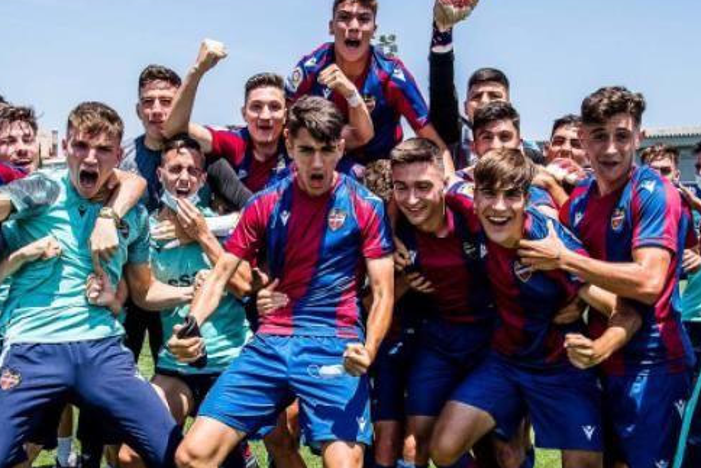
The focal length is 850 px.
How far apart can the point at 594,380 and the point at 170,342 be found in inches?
83.3

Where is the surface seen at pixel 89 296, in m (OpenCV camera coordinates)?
(-1.29, 0.31, 4.15)

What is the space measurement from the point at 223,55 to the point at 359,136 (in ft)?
3.11

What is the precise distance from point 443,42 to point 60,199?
2.68m

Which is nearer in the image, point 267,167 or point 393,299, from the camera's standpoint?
point 393,299

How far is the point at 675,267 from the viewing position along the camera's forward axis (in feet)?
12.9

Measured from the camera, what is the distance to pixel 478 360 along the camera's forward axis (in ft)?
15.2

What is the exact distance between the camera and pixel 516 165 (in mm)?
3976

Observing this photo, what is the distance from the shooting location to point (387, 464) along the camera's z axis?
4788mm

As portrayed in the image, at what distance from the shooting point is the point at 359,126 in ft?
17.2

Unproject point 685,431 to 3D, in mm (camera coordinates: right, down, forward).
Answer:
(1393, 819, 3468)

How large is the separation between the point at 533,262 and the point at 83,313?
2.17 metres

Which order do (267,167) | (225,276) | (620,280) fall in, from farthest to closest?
(267,167), (225,276), (620,280)

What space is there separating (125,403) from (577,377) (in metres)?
2.20

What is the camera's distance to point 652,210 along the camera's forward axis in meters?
3.86

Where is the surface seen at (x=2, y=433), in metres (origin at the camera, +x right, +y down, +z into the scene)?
(-1.56, 0.89, 3.69)

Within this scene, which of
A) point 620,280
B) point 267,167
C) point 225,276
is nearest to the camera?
point 620,280

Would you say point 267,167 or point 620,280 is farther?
point 267,167

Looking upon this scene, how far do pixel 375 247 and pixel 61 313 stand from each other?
157cm

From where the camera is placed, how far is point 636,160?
4.25 meters

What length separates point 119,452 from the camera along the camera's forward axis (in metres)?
5.03

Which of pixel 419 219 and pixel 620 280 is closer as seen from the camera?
pixel 620 280

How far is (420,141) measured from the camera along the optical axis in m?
4.37
